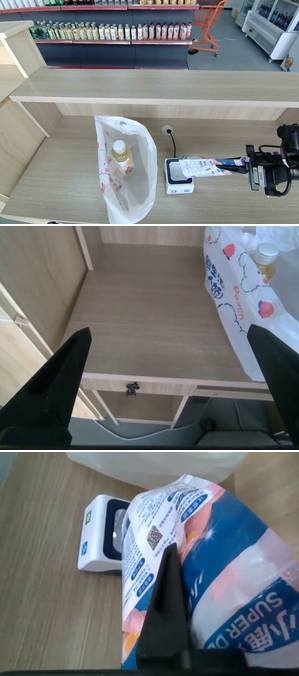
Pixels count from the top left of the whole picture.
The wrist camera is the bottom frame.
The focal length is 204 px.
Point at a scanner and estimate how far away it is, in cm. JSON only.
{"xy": [100, 536], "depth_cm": 24.3}
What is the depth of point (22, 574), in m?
0.217
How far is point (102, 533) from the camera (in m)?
0.246
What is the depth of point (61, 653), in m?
0.220
